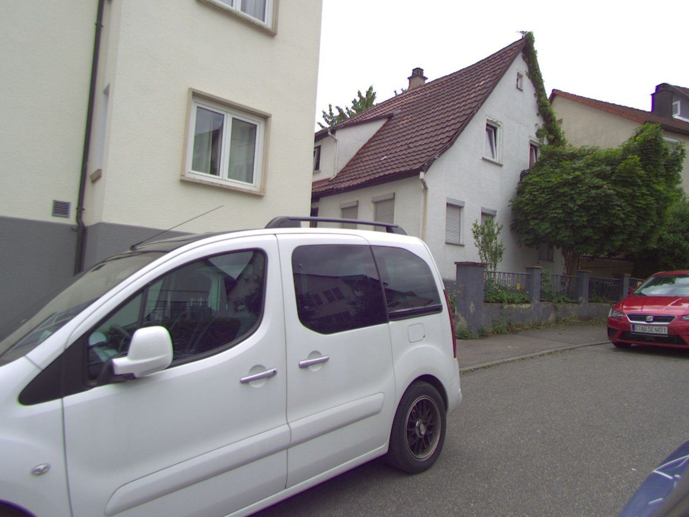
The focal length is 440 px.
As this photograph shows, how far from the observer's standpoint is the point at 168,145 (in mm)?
6518

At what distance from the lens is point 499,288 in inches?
424

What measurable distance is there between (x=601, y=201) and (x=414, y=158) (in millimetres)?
4777

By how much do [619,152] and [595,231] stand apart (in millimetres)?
2271

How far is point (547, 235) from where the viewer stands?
1242cm

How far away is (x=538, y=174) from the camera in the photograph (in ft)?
42.5

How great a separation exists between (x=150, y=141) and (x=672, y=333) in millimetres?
9003

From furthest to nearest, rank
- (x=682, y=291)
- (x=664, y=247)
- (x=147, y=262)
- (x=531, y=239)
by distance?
1. (x=664, y=247)
2. (x=531, y=239)
3. (x=682, y=291)
4. (x=147, y=262)

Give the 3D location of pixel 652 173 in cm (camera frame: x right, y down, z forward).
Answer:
(787, -210, 1192)

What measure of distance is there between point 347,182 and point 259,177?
614 cm

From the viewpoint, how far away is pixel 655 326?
792 centimetres

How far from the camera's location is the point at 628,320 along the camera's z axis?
8259 mm

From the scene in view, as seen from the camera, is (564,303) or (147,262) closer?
(147,262)

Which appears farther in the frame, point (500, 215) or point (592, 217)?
point (500, 215)

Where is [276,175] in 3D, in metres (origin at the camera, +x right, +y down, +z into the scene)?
(-1.23, -1.43, 7.81)

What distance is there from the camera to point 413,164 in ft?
36.7

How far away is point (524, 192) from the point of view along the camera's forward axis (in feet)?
43.5

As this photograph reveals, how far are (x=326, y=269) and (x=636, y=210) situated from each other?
11775 mm

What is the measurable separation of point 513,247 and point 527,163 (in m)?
2.68

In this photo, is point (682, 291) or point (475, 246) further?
point (475, 246)

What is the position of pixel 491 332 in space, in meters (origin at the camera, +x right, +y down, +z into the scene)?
(3.26, 1.59, 10.15)

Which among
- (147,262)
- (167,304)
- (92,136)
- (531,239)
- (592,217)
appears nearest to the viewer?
(147,262)

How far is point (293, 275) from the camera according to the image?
265cm
